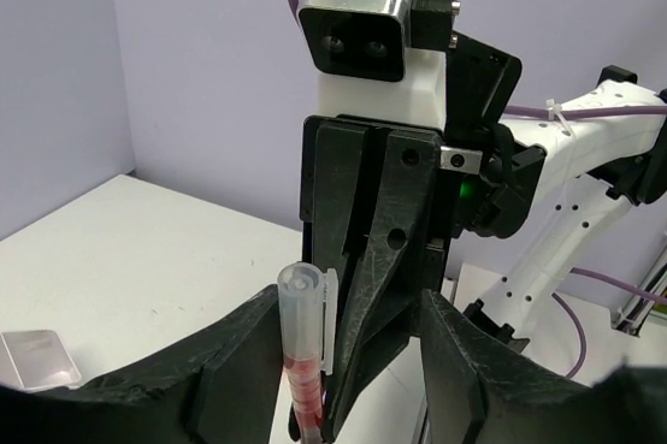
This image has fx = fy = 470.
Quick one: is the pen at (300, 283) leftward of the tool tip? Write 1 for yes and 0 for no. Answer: 1
